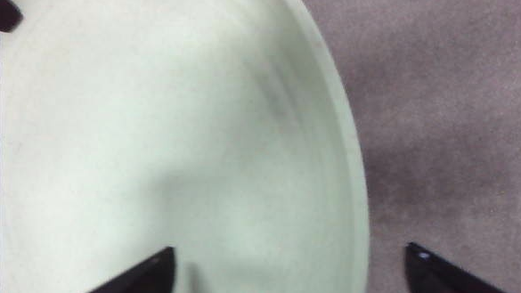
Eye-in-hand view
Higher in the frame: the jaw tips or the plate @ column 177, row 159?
The plate @ column 177, row 159
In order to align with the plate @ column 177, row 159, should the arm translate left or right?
Left
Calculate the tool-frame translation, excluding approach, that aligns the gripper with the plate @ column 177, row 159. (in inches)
Left 1.6 inches; up 1.1 inches
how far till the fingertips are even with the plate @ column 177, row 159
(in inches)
Approximately 0.9 inches
